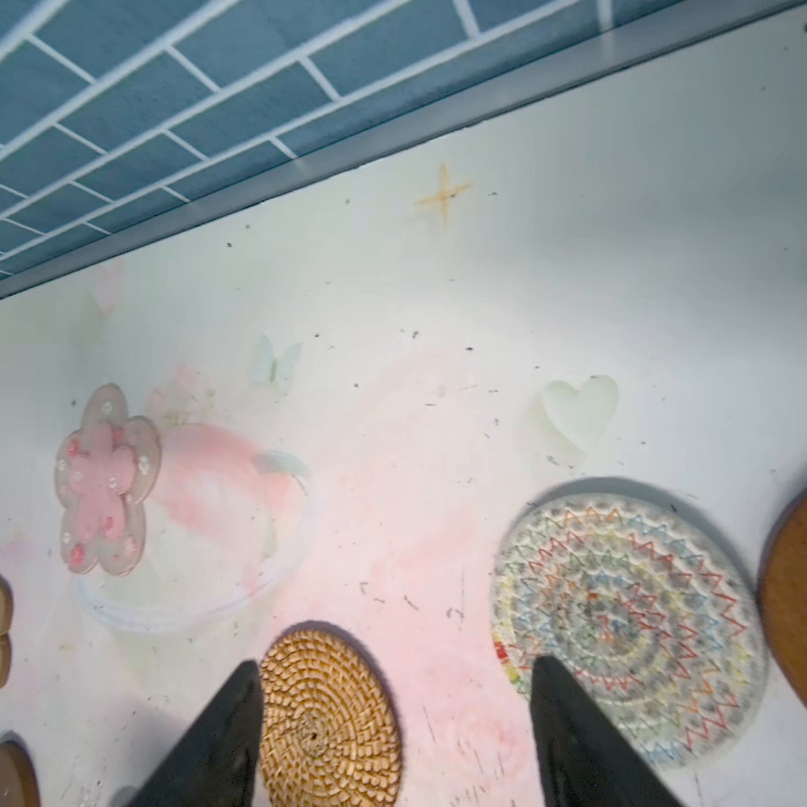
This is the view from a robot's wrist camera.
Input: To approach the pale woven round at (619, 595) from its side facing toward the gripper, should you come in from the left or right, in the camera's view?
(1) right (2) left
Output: 2
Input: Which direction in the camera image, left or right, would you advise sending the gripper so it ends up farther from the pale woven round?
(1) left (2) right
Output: 1
